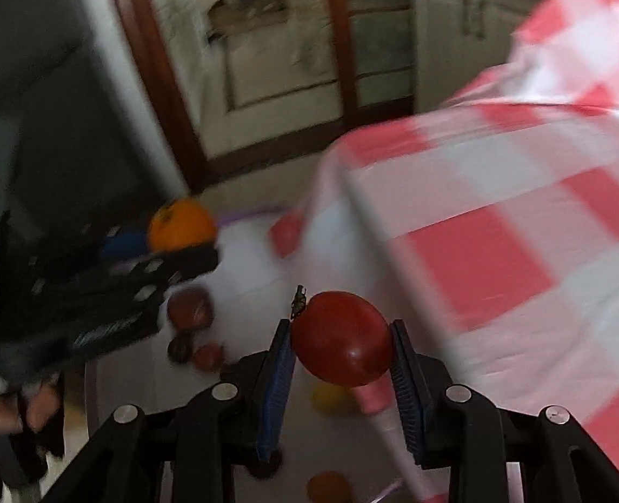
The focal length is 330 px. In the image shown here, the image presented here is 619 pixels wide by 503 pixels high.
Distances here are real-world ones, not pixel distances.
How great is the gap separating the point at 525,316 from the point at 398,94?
1.577 meters

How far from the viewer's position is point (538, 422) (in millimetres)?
59

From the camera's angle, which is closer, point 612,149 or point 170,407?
point 612,149

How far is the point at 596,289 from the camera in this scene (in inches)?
4.40

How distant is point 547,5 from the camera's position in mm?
166

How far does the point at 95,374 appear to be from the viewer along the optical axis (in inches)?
11.53

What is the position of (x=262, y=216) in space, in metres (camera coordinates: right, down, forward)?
(-0.052, -0.039, 0.367)

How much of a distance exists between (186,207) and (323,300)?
0.119 metres

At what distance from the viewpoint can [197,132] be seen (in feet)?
4.304

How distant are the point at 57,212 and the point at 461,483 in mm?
1615

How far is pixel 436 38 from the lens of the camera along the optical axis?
93.9cm

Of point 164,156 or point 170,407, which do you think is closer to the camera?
point 170,407

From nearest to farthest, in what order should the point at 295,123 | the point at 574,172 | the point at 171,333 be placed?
the point at 574,172 → the point at 171,333 → the point at 295,123

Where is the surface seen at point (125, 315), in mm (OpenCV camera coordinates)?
(-75, 26, 119)

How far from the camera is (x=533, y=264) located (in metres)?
0.129

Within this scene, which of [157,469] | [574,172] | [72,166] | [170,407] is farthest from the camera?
[72,166]

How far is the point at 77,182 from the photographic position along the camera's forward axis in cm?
114.1

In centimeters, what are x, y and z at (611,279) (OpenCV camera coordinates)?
(14.6, 1.5, 11.2)

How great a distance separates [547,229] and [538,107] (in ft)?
0.491

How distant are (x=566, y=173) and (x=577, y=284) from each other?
0.294ft

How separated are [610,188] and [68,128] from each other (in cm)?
145.2

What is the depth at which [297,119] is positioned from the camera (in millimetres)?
1695

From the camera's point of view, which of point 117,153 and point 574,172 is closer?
point 574,172
